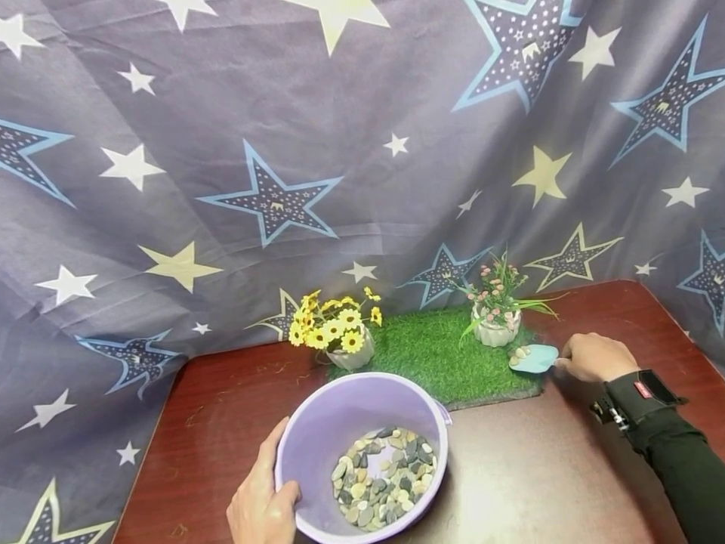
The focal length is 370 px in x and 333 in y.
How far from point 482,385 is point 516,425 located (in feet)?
0.287

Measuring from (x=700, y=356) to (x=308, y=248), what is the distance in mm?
709

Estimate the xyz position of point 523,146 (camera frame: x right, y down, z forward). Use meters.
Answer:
(0.230, -0.201, 0.504)

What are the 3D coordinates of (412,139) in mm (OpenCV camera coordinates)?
(66, -193, 478)

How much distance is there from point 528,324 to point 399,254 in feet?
1.062

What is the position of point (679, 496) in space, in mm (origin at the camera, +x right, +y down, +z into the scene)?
(317, 253, 326)

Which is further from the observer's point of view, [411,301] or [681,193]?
[411,301]

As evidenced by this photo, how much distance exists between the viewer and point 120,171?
1.633 ft

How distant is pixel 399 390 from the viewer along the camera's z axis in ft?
1.668

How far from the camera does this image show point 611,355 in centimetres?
44.8

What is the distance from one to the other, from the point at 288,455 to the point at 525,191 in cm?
53.5

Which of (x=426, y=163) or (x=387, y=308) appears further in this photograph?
(x=387, y=308)

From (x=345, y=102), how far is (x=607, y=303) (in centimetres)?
64.7

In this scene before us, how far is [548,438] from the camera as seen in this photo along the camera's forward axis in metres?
0.545

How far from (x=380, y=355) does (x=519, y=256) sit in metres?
0.339

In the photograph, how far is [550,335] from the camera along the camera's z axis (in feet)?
2.169

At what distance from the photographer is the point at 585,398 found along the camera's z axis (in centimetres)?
56.2

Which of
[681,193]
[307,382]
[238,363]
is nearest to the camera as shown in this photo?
[681,193]

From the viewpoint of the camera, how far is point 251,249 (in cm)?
63.4

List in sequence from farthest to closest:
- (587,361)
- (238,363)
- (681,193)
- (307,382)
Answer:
(238,363), (307,382), (681,193), (587,361)

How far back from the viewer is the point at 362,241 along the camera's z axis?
1.973ft

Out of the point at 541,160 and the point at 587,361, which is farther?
the point at 541,160

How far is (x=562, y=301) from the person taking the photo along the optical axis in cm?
72.3
